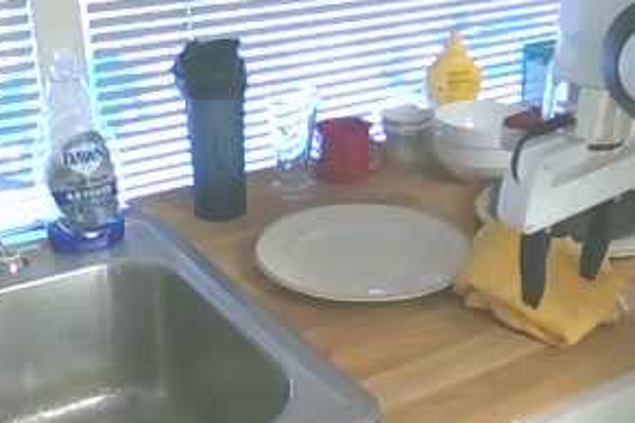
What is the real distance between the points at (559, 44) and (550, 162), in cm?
10.4
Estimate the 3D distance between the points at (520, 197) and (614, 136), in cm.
9.6
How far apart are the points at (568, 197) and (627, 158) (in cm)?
8.5
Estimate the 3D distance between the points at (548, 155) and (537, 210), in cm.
5.0
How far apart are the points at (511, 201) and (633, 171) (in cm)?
15.6
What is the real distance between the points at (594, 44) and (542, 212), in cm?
14.8
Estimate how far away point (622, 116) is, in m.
0.738
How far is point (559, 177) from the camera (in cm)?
76.2
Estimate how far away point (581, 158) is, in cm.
76.6
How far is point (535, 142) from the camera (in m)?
0.742
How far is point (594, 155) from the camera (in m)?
0.782
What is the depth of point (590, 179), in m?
0.788
